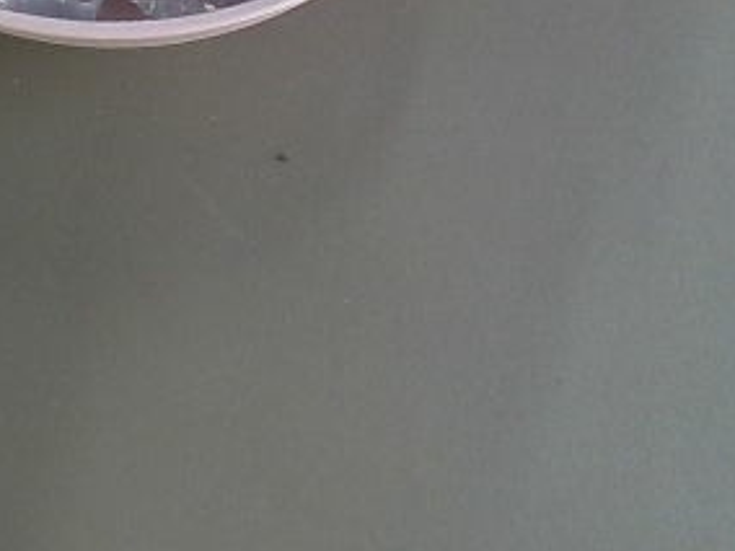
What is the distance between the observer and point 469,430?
1.125 ft

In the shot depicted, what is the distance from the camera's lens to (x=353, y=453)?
337mm

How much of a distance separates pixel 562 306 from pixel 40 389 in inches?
5.88

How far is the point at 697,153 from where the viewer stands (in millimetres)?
359

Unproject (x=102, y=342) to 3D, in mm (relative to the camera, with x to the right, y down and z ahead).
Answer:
(-74, 19, 327)

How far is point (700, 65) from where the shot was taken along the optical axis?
0.361m

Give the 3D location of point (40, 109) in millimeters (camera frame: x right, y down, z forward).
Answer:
(-92, -47, 328)

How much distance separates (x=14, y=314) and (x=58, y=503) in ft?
0.176

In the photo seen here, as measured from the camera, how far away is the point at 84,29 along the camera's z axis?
237 millimetres

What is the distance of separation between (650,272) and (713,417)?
0.045m

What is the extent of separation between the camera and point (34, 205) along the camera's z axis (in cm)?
32.6

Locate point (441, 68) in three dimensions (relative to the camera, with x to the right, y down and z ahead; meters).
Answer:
(0.021, -0.060, 0.348)

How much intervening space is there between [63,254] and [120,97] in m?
0.048

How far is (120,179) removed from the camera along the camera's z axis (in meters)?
0.331

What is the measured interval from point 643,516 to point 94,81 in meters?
0.197

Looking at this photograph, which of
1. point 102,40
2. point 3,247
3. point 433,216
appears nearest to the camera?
point 102,40

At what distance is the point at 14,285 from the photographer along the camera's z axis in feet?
1.063

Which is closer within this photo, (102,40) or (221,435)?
(102,40)

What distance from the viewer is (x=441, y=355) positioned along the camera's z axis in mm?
343

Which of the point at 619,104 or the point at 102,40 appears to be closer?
the point at 102,40

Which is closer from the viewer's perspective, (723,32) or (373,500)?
(373,500)

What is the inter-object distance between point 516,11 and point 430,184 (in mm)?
57

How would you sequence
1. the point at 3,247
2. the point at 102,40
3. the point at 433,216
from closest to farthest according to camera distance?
the point at 102,40 < the point at 3,247 < the point at 433,216
